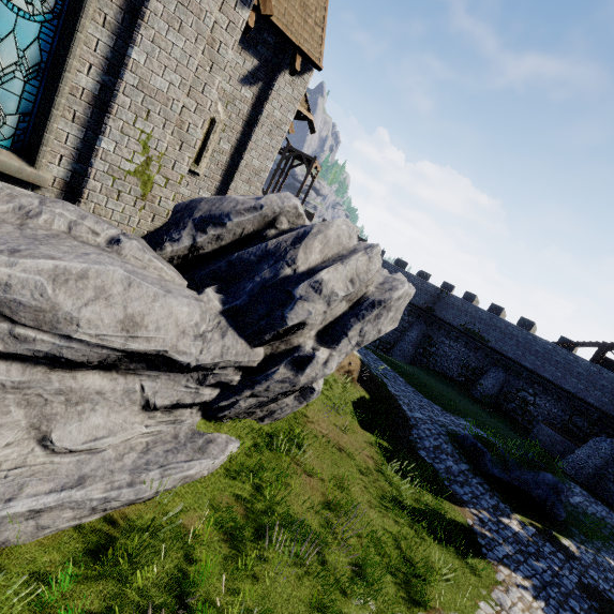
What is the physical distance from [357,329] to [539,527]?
11703mm

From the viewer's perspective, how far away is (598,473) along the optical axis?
20493mm

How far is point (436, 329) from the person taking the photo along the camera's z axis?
3403cm

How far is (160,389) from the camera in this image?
19.4 ft

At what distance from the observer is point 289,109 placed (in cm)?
1016

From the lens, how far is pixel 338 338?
7.63 m

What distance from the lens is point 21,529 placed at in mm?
4317

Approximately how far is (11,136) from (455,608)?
12.6 metres

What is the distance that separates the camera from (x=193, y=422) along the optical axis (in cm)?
721

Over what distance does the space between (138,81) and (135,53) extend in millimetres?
392

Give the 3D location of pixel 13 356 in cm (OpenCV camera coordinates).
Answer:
(-357, 60, 416)

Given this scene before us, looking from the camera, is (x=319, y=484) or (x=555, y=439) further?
(x=555, y=439)

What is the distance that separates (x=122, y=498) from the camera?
518 centimetres

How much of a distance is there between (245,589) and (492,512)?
10.4 meters

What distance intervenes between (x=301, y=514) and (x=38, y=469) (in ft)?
16.7

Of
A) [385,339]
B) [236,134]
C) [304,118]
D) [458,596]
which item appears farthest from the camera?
[385,339]

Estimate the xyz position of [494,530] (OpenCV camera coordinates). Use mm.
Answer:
(6081, 7269, 11159)

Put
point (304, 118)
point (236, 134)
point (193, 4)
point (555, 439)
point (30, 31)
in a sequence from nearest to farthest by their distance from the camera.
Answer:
point (30, 31), point (193, 4), point (236, 134), point (304, 118), point (555, 439)

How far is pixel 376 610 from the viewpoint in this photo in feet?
21.9

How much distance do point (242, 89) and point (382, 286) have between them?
6.71m

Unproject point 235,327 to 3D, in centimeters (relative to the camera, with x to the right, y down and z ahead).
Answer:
(-138, 39, 655)

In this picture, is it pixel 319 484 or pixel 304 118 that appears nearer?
pixel 319 484

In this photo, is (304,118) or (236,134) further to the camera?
(304,118)
